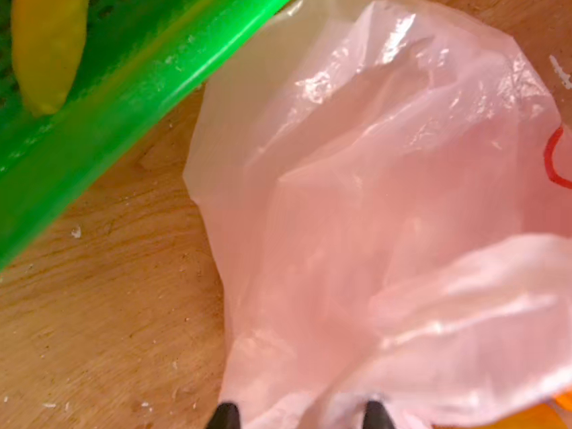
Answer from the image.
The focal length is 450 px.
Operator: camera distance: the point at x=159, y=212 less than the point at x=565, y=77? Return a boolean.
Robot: True
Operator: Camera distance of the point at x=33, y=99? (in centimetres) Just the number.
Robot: 18.0
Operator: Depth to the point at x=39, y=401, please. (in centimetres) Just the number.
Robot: 21.9
